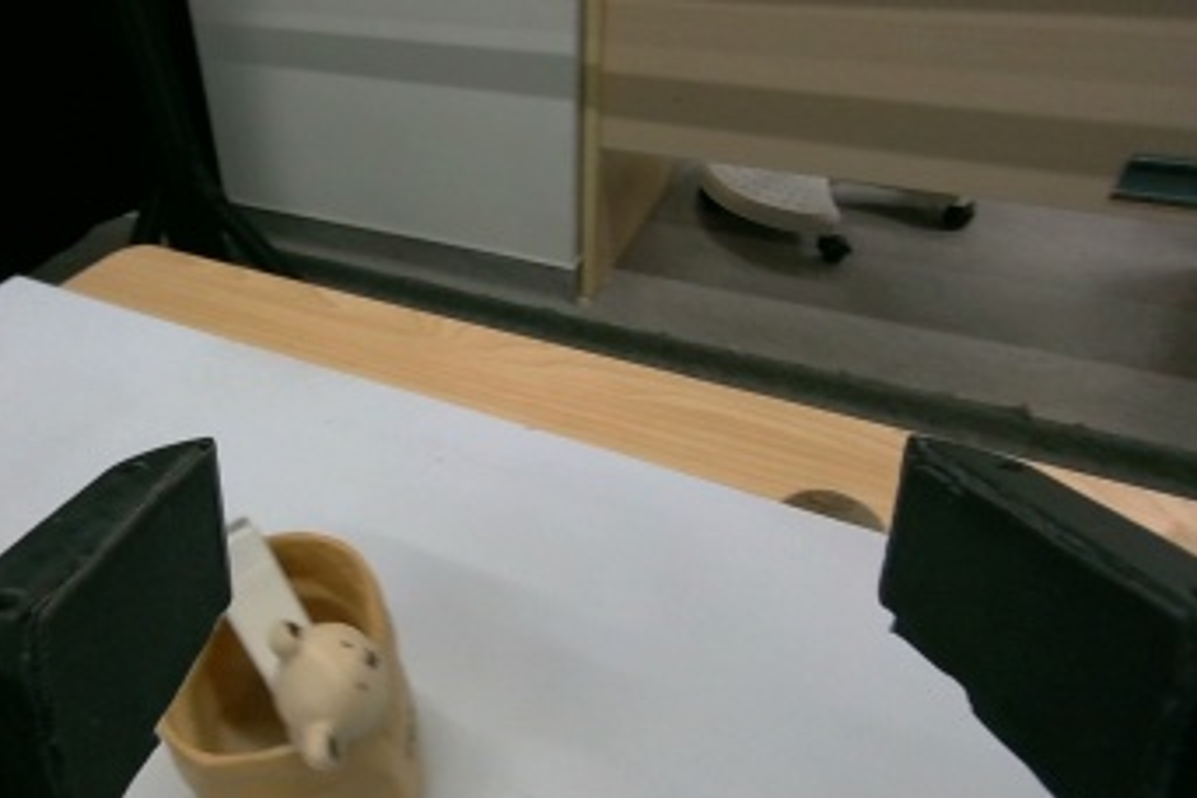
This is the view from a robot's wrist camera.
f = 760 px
How wide is the little round tan toy at (x=334, y=687) from the gripper's point of view, in cm? Digits only. Answer: 2.7
How far is the little round tan toy at (x=334, y=687) from me, looking through this camera, in cm? Digits only. Answer: 17.6
